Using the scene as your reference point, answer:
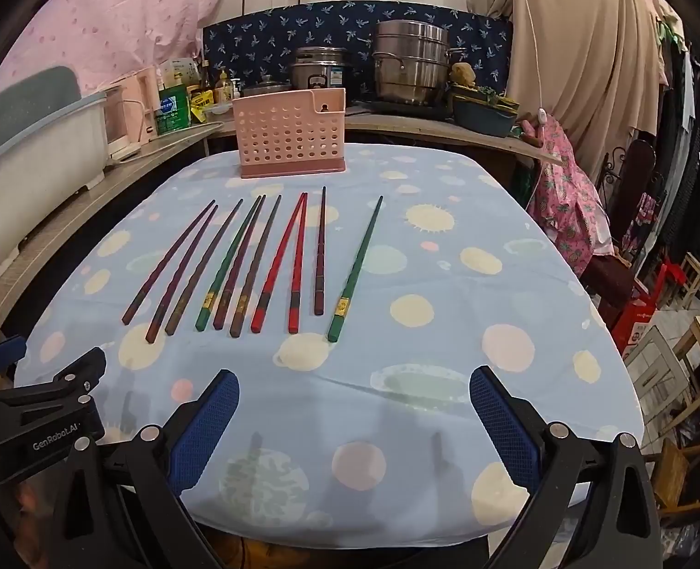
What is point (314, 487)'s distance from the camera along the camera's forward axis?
0.412 ft

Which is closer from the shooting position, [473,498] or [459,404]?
[473,498]

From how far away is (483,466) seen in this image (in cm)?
12.9

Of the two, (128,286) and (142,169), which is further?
(142,169)

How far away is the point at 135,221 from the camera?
1.188 ft

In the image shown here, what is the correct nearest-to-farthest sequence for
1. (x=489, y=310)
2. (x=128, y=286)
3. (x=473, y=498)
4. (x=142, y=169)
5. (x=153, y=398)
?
(x=473, y=498), (x=153, y=398), (x=489, y=310), (x=128, y=286), (x=142, y=169)

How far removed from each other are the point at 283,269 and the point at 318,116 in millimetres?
287

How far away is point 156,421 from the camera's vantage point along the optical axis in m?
0.145

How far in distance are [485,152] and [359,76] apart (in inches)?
27.99

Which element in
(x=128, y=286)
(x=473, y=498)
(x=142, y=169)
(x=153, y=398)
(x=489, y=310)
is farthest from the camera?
(x=142, y=169)

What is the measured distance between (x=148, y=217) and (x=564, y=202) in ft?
3.759

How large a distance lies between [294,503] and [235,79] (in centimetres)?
145.6

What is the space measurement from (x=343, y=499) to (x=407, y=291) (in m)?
0.171

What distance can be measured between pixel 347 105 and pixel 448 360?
42.92 inches

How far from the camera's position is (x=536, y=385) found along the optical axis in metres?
0.166

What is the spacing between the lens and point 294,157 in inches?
17.33

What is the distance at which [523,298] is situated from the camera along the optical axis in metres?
0.233

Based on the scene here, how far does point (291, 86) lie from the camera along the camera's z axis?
87.4cm

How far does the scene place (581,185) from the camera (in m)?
0.751

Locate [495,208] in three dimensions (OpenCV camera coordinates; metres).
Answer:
(0.215, -0.114, 0.373)

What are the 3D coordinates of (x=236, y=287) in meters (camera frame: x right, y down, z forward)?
(-0.103, 0.002, 0.245)

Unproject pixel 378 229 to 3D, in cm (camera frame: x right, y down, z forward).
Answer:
(3.2, -6.2, 31.6)

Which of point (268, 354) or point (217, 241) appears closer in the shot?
point (268, 354)
